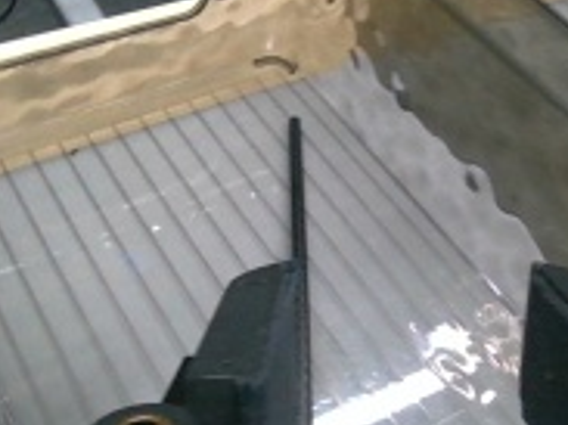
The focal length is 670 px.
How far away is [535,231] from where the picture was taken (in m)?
0.198

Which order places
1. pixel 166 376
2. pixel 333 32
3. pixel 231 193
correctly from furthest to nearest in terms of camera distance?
pixel 333 32
pixel 231 193
pixel 166 376

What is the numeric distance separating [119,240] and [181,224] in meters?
0.021

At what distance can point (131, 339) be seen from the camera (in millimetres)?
205

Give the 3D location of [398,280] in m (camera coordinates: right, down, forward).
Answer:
(0.039, 0.023, 0.222)

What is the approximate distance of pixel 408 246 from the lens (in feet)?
0.760

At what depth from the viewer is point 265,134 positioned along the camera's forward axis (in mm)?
263

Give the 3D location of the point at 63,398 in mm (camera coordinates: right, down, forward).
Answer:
(-62, 53, 192)

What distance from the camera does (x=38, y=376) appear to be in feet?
0.643

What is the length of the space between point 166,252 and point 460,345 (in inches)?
3.95

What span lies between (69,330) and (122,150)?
75mm

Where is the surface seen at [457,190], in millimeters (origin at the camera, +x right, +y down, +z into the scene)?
(59, -7, 225)

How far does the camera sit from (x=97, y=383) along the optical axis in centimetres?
19.5

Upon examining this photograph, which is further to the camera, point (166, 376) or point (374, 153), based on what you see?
point (374, 153)

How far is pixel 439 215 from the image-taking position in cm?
23.7

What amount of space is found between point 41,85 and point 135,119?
3.4cm

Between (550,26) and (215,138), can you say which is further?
(215,138)

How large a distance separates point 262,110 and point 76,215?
0.083 m

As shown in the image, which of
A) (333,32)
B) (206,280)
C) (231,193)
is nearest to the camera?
(206,280)

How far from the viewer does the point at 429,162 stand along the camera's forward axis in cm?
23.5

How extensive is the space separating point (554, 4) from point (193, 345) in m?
0.260

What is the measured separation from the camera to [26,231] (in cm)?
22.9

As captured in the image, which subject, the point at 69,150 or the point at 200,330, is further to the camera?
the point at 69,150
